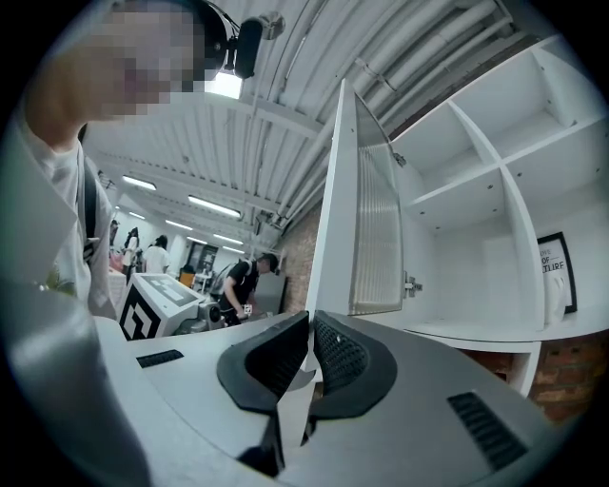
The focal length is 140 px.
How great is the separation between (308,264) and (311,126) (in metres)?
1.53

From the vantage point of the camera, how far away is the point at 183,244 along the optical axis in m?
3.33

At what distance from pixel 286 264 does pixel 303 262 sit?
2.613 ft

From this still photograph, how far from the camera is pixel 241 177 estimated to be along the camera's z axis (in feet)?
7.78

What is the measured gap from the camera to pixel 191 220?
3.44 m

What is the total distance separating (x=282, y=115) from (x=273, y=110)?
0.319 feet

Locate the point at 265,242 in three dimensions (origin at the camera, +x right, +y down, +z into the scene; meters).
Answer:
(-1.263, 0.040, 4.024)

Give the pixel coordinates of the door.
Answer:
(366, 220)

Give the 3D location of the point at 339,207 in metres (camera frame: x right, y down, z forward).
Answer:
(0.031, -0.034, 0.144)

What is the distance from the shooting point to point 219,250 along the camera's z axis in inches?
146.92

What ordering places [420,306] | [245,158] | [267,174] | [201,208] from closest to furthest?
[420,306] < [245,158] < [267,174] < [201,208]

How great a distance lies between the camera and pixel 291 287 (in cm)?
203.7

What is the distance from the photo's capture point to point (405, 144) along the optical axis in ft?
1.38

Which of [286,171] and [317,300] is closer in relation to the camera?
[317,300]

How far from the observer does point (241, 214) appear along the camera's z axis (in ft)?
9.82

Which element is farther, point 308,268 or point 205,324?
point 308,268

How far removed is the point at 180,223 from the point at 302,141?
409.1 centimetres

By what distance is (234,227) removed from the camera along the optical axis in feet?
12.62
